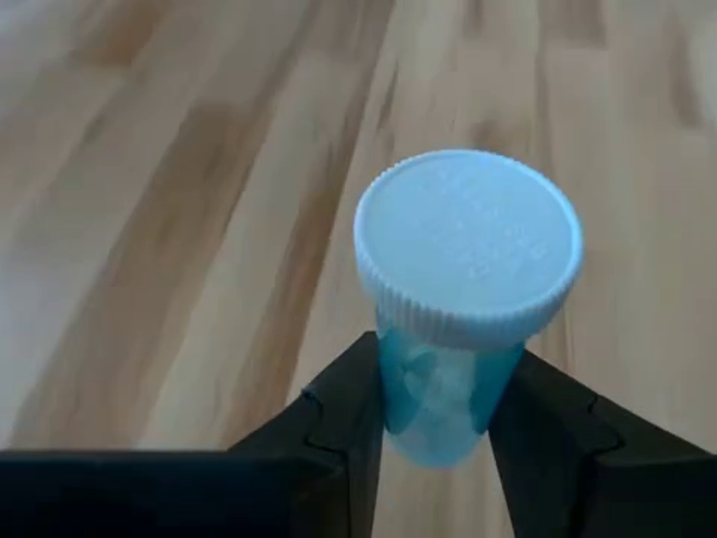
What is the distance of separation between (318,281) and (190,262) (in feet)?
0.174

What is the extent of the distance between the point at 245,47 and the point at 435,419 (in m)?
0.260

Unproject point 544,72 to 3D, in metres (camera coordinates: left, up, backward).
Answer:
(-0.105, 0.111, -0.264)

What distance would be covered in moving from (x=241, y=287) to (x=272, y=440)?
138 mm

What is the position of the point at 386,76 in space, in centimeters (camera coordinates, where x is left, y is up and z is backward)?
(-1.6, 10.5, -26.4)

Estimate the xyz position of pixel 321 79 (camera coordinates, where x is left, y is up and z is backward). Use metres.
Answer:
(0.019, 0.102, -0.263)

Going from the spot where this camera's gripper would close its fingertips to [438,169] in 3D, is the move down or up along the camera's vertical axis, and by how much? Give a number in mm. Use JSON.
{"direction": "up", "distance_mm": 34}

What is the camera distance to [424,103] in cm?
25.1

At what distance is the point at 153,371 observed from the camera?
176 millimetres

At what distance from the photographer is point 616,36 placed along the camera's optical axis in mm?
282

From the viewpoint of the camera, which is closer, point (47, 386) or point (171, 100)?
point (47, 386)

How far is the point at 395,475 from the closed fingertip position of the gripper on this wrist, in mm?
65

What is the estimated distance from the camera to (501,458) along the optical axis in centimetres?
8.8

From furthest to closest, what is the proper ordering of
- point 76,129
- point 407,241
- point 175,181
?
point 76,129, point 175,181, point 407,241

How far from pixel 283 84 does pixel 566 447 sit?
0.243 m

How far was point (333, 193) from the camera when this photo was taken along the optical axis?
8.62 inches

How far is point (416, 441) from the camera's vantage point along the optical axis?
3.67 inches

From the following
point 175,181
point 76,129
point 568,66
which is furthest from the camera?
point 568,66

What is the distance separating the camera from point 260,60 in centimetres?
27.3

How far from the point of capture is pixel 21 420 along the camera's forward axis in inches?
6.64

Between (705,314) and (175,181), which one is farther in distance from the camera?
(175,181)

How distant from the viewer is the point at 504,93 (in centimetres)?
25.5

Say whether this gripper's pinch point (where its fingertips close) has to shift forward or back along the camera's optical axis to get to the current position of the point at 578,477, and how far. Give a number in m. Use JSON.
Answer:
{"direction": "back", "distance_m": 0.049}

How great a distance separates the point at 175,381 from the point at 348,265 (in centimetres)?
7.7

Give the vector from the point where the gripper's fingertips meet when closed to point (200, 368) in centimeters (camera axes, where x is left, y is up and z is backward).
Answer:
(7.5, -1.5, -6.8)

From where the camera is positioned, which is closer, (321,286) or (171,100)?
(321,286)

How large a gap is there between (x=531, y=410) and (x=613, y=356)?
0.120m
